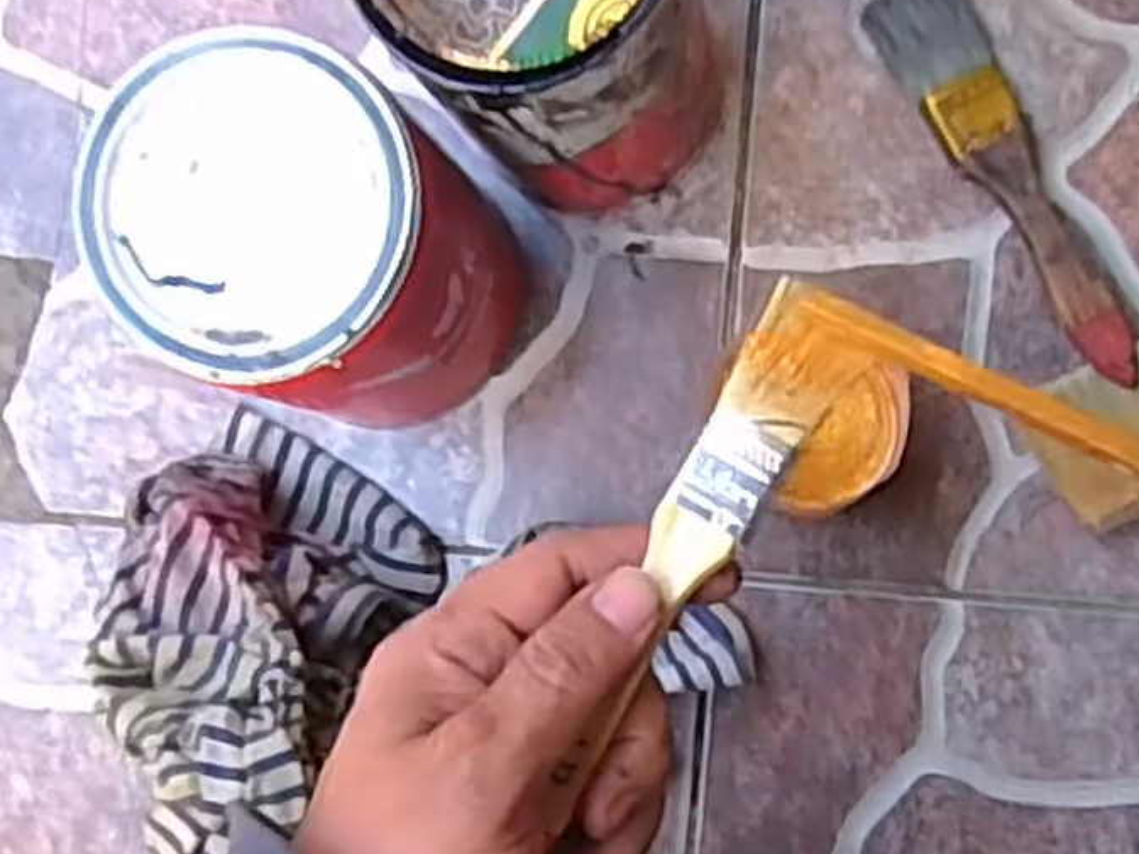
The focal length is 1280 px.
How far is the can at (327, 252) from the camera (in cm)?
44.6
